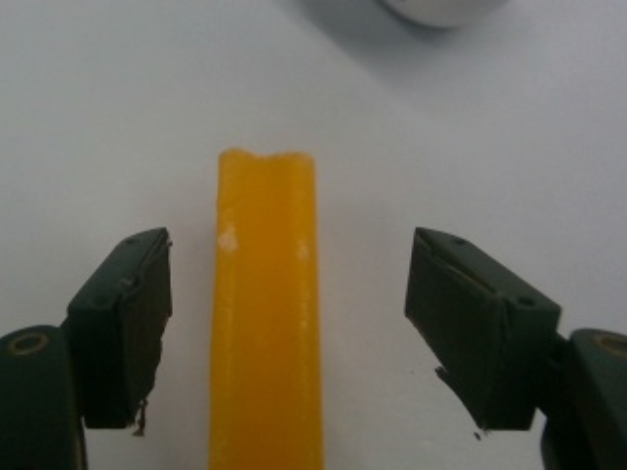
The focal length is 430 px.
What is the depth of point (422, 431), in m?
0.165
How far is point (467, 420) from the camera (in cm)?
16.6
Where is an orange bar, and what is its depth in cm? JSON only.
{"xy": [265, 314], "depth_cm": 10.9}
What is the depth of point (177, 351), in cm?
17.2
